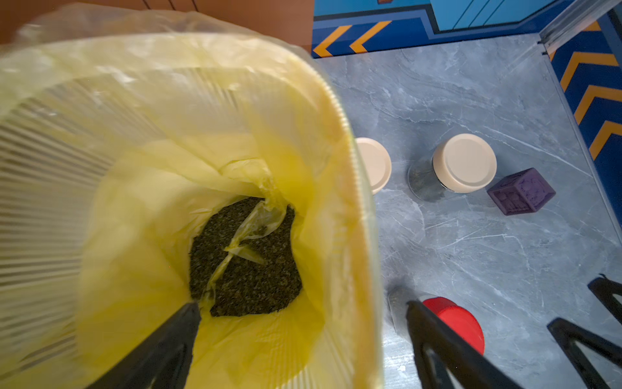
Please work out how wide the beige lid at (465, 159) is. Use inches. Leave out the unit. 3.4
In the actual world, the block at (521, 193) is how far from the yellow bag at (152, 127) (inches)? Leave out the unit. 21.3
